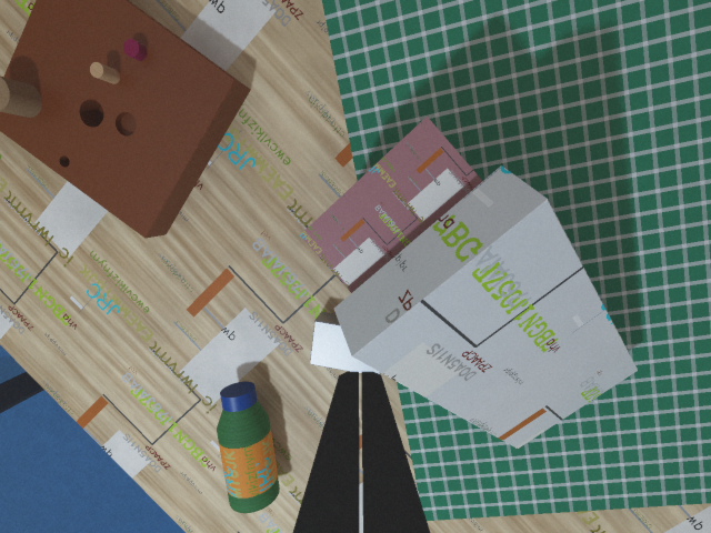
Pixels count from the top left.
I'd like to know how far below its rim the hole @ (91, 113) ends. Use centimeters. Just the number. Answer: 2
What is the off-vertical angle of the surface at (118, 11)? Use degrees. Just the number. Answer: 90
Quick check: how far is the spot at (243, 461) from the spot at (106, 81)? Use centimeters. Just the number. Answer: 33
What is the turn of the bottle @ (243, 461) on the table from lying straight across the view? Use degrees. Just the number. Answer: 84
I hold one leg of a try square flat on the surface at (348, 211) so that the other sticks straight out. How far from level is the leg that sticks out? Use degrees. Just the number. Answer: 90
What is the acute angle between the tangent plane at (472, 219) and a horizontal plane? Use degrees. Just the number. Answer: 53
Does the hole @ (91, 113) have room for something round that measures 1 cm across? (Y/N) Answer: Y.
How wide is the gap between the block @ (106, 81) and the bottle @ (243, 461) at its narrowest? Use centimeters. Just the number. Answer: 15
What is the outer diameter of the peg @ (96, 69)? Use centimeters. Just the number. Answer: 1
